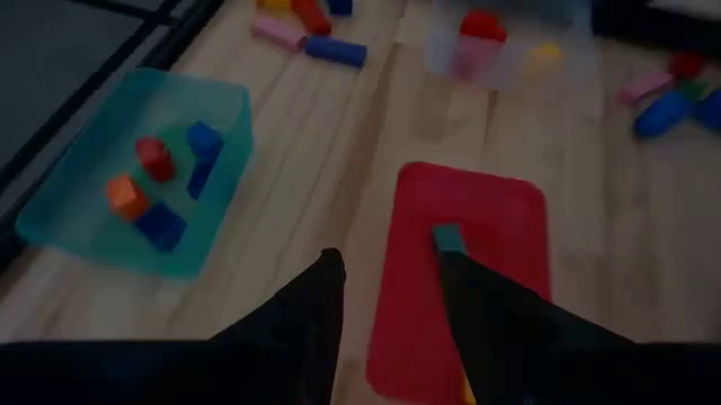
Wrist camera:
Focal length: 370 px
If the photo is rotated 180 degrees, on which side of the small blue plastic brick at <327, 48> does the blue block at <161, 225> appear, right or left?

right

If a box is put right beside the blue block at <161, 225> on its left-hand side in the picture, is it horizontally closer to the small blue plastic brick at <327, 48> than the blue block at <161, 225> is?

no

